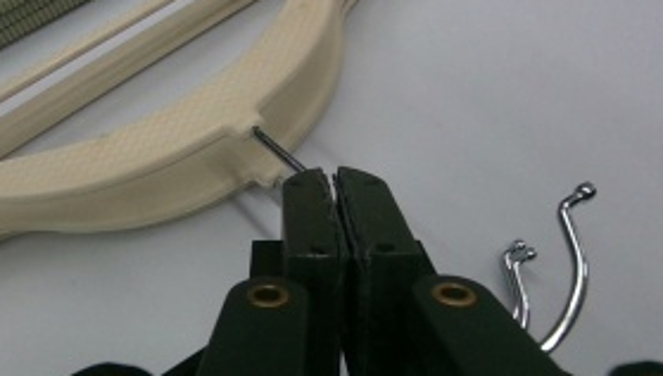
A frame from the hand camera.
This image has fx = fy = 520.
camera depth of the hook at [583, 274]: 5.7 inches
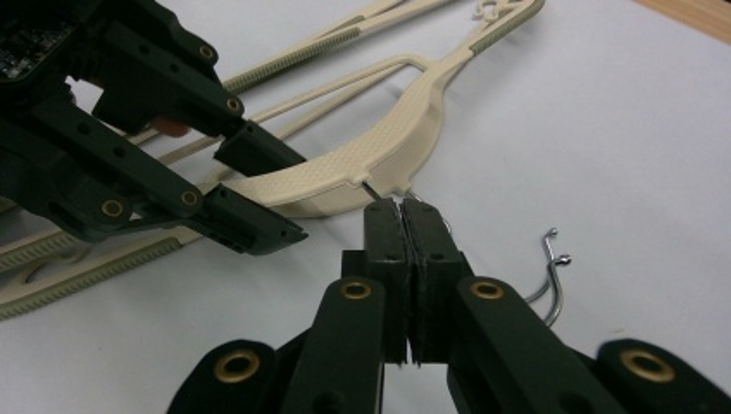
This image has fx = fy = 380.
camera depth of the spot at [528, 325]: 2.4 inches
